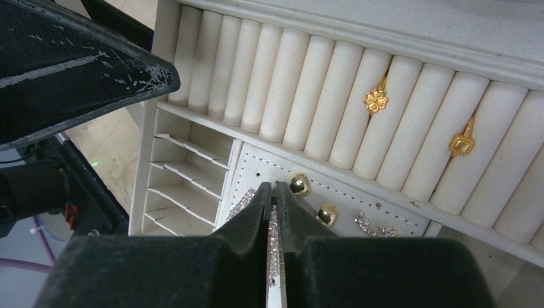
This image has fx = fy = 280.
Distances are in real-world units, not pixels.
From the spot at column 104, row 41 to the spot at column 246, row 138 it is 0.077 meters.
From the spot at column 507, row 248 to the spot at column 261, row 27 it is 0.153 meters.
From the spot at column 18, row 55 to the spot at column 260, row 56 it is 0.101 meters.
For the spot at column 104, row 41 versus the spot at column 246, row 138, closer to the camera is the spot at column 104, row 41.
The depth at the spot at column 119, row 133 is 0.311 meters.
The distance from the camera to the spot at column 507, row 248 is 0.113 meters.
